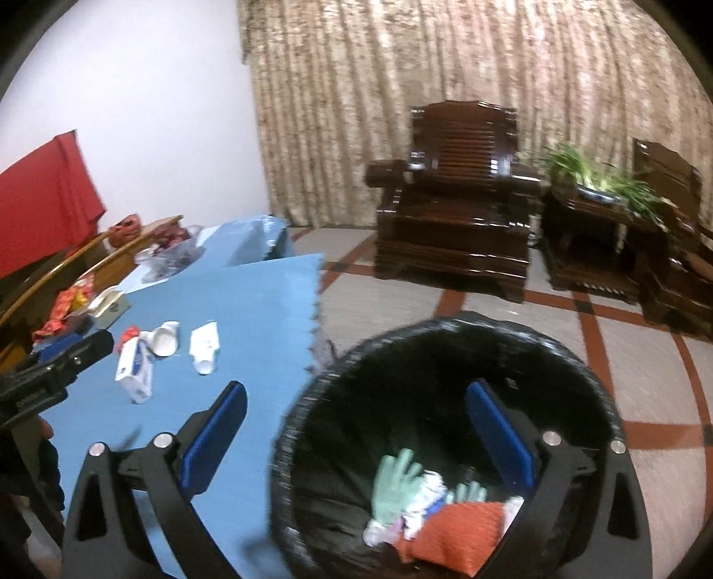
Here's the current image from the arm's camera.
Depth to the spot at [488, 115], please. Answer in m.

1.26

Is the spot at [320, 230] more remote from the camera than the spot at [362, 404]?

Yes

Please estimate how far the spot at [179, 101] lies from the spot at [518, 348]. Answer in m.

2.54

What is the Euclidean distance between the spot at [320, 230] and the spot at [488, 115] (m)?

1.69

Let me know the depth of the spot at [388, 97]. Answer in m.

1.59

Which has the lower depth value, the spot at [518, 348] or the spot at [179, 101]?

spot at [518, 348]

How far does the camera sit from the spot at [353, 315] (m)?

1.27

